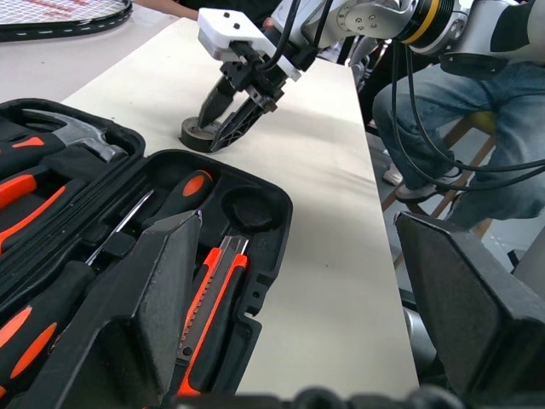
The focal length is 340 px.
How much distance lies between the spot at pixel <306, 252> and the spot at pixel <208, 187>, point to point? Measure in millimeters. A rough figure will do. -> 104 millimetres
Tell me which of the spot at pixel <99, 260> and the spot at pixel <83, 164> is more distant from the lens. -> the spot at pixel <83, 164>
In three-dimensional space, how far apart are the spot at pixel <83, 164> and the spot at pixel <456, 33>? Measure in millimeters. A rough figure will do. -> 348 millimetres
How far back is the spot at pixel <456, 33> relative to the spot at pixel <45, 205>, as seen by the camera? Measure in millimeters. A rough figure will do. -> 77 millimetres
